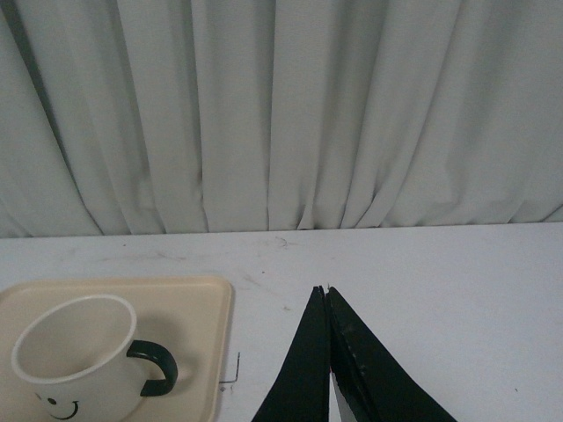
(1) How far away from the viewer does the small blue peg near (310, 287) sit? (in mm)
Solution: not in frame
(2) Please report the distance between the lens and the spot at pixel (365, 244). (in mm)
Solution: around 556 mm
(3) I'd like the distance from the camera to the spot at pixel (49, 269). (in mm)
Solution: around 511 mm
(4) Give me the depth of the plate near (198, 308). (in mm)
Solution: around 443 mm
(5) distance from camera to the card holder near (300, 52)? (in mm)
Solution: not in view
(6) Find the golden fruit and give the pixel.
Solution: no golden fruit in view
